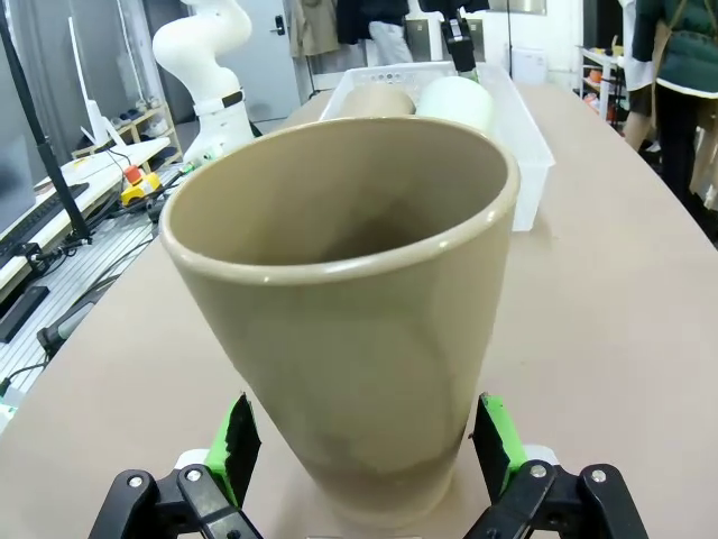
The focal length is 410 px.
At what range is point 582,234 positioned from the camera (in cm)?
32.3

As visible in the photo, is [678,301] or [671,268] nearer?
[678,301]

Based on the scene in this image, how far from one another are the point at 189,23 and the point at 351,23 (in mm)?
3151

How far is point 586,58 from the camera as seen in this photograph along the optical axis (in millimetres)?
2508

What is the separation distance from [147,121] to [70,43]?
3.233ft

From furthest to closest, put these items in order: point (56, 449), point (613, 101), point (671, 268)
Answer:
1. point (613, 101)
2. point (671, 268)
3. point (56, 449)

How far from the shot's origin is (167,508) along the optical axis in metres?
0.084

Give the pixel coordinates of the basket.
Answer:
(527,135)

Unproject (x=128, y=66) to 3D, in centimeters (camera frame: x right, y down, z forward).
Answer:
(-195.2, -182.6, 265.6)

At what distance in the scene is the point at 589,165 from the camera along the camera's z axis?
0.433 m

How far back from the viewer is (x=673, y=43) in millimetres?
1035

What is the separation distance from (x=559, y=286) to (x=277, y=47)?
3.854 m

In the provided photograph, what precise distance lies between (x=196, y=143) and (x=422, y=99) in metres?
0.646

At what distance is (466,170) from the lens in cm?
10.8

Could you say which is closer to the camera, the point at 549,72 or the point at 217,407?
the point at 217,407

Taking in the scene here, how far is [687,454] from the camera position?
157 mm

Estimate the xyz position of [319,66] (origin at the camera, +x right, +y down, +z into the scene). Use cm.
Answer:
(-41.9, -215.3, 360.4)

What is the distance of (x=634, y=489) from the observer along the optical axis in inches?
6.05
